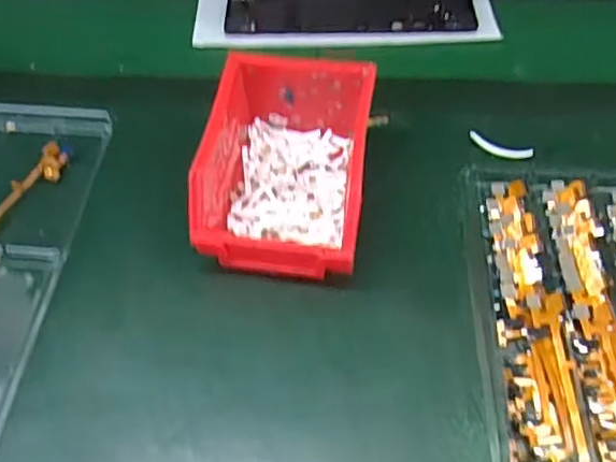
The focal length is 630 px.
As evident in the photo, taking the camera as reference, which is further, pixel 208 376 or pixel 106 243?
pixel 106 243

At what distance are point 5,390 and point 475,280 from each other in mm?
304

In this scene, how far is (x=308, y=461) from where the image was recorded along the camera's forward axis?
350 mm

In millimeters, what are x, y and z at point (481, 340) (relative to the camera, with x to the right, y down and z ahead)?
(107, 67, 393)

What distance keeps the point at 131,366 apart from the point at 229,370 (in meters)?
0.060

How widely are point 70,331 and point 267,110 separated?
21.9 centimetres

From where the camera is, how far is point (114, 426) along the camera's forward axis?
14.15 inches

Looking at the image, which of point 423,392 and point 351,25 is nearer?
point 423,392

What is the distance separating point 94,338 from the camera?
1.283 feet

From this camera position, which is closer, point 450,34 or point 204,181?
point 204,181

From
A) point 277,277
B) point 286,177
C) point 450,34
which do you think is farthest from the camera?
point 450,34

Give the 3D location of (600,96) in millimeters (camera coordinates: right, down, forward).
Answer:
(245, -113, 536)

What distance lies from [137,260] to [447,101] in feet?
0.906

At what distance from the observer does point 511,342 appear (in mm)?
391

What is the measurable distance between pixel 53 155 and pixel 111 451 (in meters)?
0.244

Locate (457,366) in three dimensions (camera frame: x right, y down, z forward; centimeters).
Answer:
(9.0, 8.2, 38.4)

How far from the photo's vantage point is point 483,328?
1.303 ft

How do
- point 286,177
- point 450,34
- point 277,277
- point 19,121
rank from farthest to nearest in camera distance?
point 450,34 > point 19,121 > point 286,177 > point 277,277

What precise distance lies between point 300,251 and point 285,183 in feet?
0.281

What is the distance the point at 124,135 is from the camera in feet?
1.637

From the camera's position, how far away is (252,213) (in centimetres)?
45.0

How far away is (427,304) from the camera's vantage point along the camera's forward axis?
16.15 inches

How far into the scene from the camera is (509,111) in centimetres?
50.7
